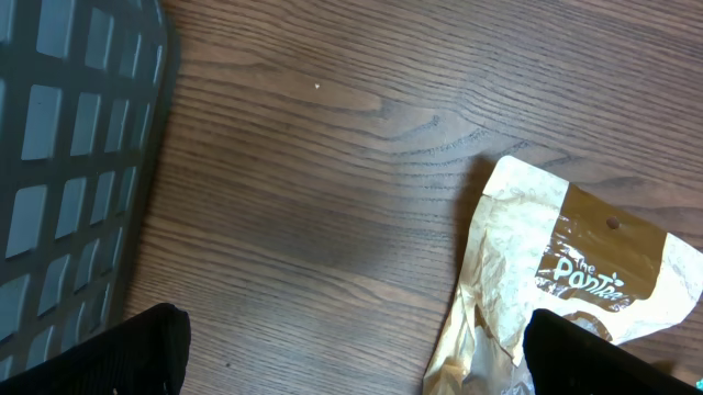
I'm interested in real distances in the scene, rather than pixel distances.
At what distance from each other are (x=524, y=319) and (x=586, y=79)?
16.1 centimetres

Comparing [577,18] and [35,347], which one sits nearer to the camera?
[35,347]

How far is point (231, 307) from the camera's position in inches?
10.26

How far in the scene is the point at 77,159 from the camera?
147mm

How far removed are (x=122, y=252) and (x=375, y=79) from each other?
0.193 metres

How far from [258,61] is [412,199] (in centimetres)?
13.8

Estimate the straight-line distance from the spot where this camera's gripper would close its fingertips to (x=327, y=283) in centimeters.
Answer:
16.5

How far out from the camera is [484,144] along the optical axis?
0.789 feet

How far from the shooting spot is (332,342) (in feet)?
0.865

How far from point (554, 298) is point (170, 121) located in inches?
10.50

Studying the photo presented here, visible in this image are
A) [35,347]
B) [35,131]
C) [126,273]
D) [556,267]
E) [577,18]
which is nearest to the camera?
[35,131]

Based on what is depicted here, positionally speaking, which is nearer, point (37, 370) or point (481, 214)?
point (37, 370)

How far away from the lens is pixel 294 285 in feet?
0.844

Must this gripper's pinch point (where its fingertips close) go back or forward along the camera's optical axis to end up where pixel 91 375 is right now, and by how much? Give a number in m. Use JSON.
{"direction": "back", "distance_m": 0.031}

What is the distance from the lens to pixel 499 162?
0.702 feet

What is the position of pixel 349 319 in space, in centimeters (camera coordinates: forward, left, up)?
(26.1, 0.2, -8.9)

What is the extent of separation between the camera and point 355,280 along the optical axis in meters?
0.256

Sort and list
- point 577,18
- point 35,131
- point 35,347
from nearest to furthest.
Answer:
point 35,131
point 35,347
point 577,18

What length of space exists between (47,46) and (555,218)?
0.796ft

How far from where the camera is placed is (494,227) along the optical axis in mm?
210

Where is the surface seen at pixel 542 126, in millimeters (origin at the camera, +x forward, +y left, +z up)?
(238, -127, 48)

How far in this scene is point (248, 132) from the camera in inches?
9.50

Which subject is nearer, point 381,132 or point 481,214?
point 481,214

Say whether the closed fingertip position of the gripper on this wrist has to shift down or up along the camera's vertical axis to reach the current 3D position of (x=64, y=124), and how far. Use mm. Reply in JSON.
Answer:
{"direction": "up", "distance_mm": 62}

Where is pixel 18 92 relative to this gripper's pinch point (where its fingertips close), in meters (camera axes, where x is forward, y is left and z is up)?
(0.015, 0.103, 0.067)

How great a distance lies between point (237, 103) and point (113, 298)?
14.9cm

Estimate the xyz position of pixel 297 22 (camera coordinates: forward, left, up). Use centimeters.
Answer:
(23.1, 3.6, 11.4)
